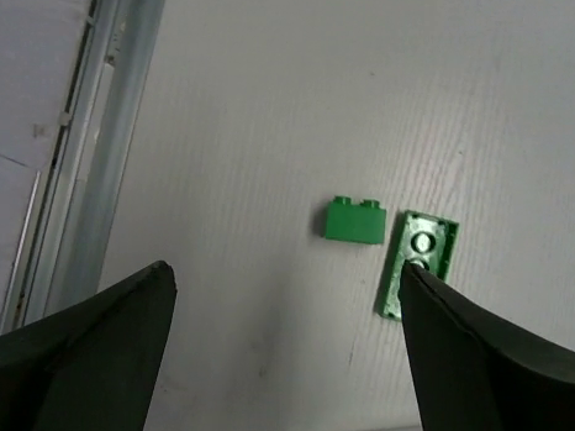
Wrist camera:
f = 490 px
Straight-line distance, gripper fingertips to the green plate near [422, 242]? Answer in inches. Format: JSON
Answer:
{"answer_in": 6.2}
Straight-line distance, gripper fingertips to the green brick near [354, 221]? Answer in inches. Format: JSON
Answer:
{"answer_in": 4.6}
